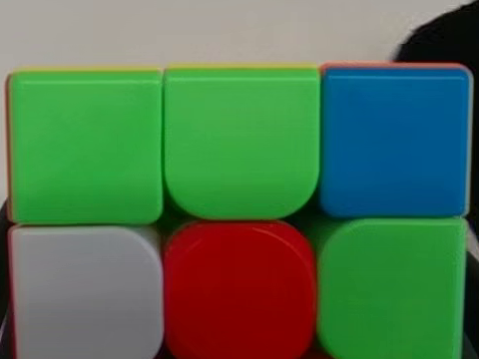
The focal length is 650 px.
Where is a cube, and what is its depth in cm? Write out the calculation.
Position in the image: (83, 113)
Endpoints: (83, 70), (85, 224)
Span in pixels = sqrt((85 - 83)^2 + (224 - 70)^2) = 154 px
Actual span ≈ 1.9 cm
Depth = focal length * actual span / span in pixels = 650 * 1.9 / 154 = 8.0 cm
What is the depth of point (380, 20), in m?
0.19
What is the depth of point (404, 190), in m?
0.08
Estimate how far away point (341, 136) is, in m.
0.08
